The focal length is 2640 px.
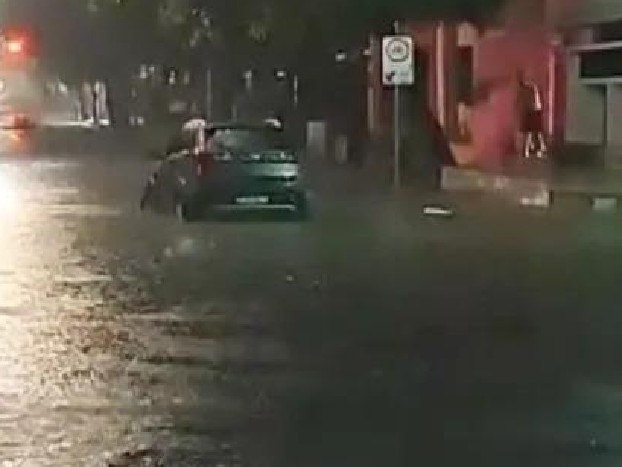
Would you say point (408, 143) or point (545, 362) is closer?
point (545, 362)

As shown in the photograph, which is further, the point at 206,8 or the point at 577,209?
the point at 206,8

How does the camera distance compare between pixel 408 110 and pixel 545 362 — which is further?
pixel 408 110

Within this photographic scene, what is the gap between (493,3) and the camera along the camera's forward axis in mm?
48076

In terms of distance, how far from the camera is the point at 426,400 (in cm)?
1491

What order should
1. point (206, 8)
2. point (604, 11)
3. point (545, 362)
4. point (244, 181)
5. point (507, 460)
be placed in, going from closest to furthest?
point (507, 460) → point (545, 362) → point (244, 181) → point (604, 11) → point (206, 8)

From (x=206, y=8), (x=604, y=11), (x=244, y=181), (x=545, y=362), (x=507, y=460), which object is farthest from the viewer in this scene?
(x=206, y=8)

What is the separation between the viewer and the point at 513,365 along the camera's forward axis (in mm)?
16746

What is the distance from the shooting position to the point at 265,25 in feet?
173

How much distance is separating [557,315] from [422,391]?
16.9 feet

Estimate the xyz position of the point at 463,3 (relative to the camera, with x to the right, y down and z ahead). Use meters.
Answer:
(2.74, -4.13, 47.54)

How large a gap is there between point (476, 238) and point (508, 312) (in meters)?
10.7

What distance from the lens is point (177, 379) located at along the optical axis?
52.0ft

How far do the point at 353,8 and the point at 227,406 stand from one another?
111 feet

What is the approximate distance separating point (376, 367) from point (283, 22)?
35.3 meters

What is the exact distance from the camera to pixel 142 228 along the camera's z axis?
33.8 m

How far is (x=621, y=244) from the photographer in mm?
29577

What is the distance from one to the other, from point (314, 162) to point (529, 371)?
45829 millimetres

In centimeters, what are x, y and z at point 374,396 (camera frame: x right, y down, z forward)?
(37, 93, 1511)

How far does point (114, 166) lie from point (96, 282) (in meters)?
40.3

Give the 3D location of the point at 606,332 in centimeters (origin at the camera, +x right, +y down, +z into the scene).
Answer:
(211, 71, 1892)

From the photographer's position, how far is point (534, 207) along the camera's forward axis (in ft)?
129

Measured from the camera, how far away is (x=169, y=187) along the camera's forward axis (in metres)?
38.2
